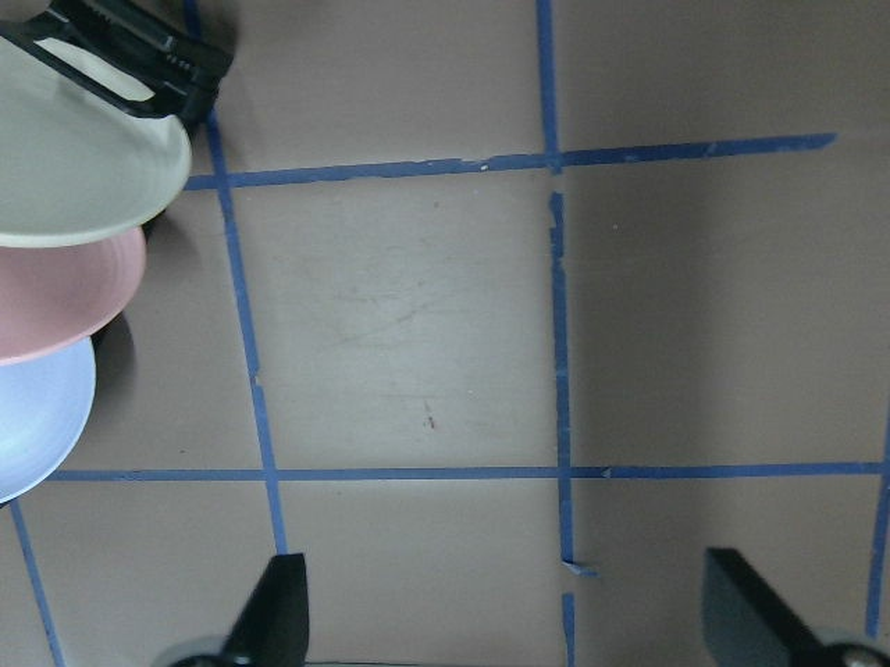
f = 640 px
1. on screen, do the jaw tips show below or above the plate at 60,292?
below
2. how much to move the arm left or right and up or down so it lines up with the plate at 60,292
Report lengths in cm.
left: 26.5 cm; up: 5.8 cm
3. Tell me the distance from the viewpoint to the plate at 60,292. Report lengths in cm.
41.7 cm
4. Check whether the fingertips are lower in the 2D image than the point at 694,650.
no
